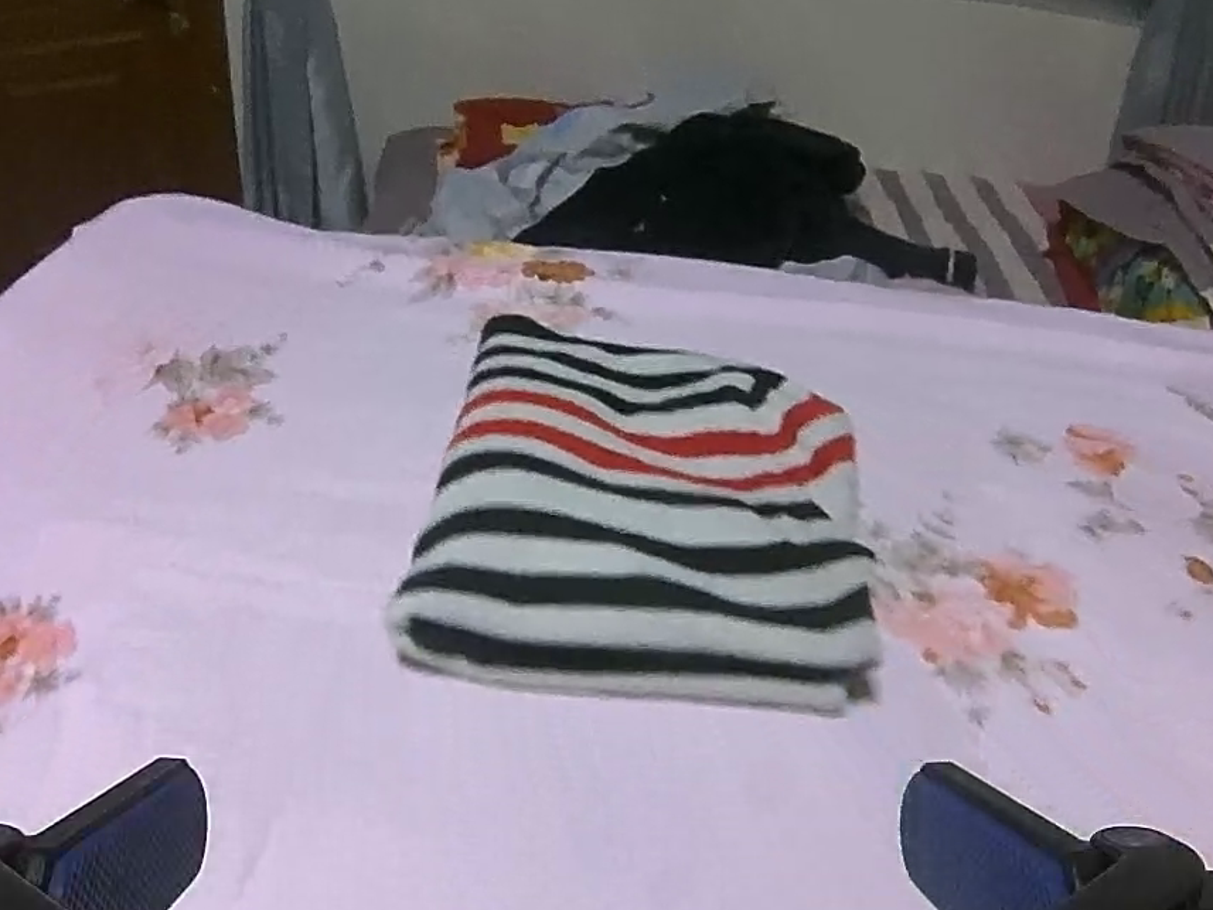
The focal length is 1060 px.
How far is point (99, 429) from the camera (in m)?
0.662
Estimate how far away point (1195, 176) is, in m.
1.338
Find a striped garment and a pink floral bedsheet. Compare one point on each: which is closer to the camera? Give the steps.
Striped garment: pixel (644, 514), depth ≈ 55.3 cm
Pink floral bedsheet: pixel (276, 813), depth ≈ 44.4 cm
Depths: 44.4 < 55.3
Closer: pink floral bedsheet
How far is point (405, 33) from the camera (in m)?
2.034
